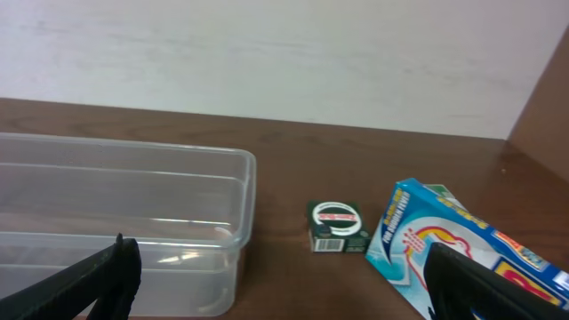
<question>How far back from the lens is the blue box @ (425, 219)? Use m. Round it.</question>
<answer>About 0.25 meters</answer>
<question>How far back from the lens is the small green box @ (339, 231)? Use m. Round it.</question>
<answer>About 0.32 meters</answer>
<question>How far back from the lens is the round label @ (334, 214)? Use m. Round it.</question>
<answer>About 0.34 meters</answer>
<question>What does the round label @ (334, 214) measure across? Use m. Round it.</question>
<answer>About 0.05 meters</answer>
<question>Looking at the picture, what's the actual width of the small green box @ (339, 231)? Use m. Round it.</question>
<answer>About 0.06 meters</answer>
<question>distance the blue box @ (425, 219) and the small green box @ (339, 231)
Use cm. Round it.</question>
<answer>About 9 centimeters</answer>
